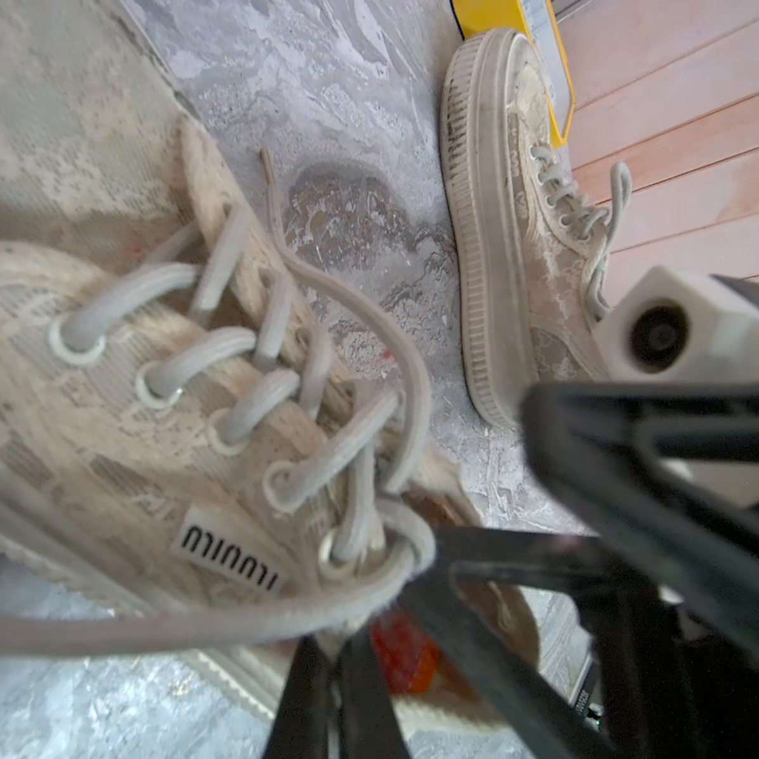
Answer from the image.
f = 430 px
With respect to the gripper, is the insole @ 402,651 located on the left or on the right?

Right.

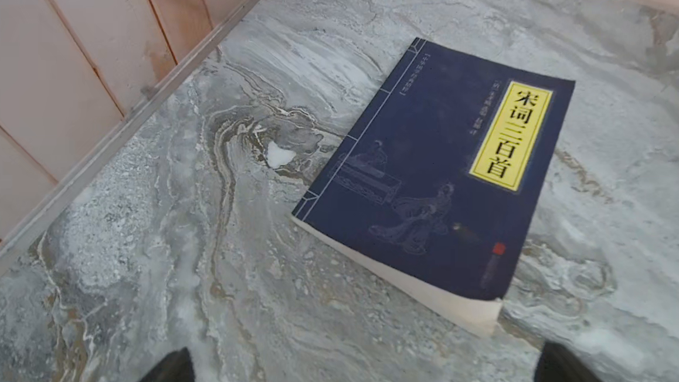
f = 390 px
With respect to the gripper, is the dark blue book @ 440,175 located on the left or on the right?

Right.

